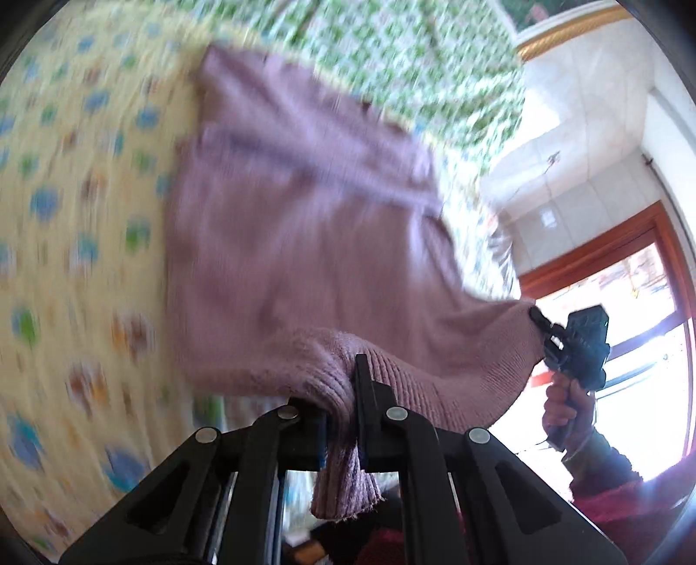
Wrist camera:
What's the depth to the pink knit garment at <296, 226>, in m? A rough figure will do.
It's about 0.26 metres away.

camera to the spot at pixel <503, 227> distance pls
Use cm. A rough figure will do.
That's 159 centimetres.

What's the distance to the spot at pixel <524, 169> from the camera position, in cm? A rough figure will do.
I'd estimate 115 centimetres.

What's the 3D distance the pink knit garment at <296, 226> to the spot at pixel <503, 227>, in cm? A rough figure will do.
~182 centimetres

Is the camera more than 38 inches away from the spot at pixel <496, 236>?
Yes.

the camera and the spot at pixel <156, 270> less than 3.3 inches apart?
No.

